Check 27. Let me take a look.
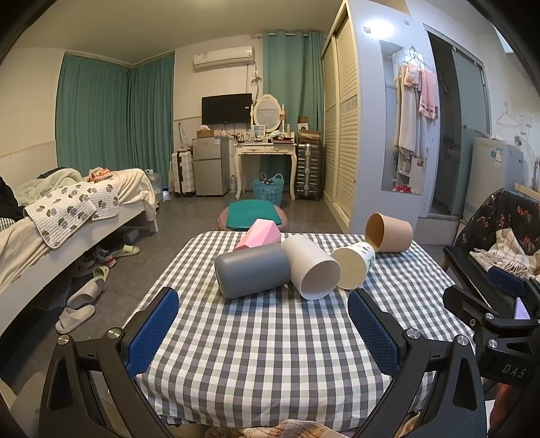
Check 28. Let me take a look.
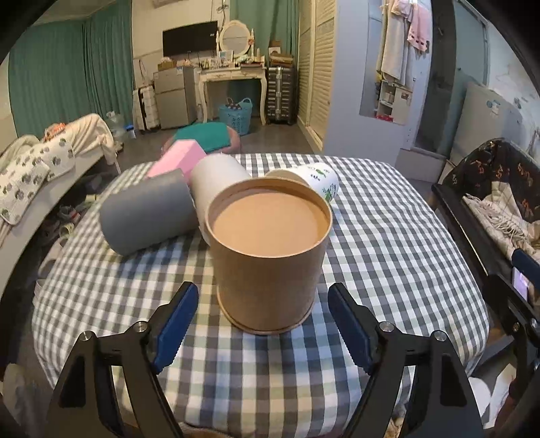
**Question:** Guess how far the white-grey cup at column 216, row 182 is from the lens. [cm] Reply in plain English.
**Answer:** It's about 18.2 cm away.

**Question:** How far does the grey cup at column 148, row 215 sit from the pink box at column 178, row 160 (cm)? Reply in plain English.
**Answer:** Best guess: 11.3 cm.

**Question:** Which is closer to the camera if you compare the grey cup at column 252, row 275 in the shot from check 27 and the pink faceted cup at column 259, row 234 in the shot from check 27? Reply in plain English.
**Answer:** The grey cup is closer.

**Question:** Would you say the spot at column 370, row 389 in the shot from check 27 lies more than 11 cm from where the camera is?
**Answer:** yes

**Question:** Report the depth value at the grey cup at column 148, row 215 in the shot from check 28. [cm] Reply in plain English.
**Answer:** 17.9 cm from the camera.

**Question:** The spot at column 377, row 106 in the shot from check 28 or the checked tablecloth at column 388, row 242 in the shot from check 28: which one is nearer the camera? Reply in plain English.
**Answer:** The checked tablecloth at column 388, row 242 in the shot from check 28, by the look of it.

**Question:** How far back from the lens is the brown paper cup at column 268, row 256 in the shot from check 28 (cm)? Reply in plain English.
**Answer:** I'd say 9.4 cm.

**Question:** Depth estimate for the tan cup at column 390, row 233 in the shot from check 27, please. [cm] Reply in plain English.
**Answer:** Depth: 36.5 cm.

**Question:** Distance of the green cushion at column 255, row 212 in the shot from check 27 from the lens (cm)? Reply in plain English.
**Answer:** It's roughly 78.1 cm from the lens.

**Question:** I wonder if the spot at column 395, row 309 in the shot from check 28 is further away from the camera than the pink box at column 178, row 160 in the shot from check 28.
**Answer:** no

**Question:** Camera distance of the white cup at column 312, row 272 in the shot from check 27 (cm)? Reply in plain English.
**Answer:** About 27.5 cm from the camera.

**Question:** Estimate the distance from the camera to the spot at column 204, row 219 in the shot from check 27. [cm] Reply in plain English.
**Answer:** I'd estimate 202.9 cm.

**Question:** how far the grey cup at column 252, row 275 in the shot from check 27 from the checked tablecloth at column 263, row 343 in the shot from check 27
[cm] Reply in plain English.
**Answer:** It comes to 9.9 cm.

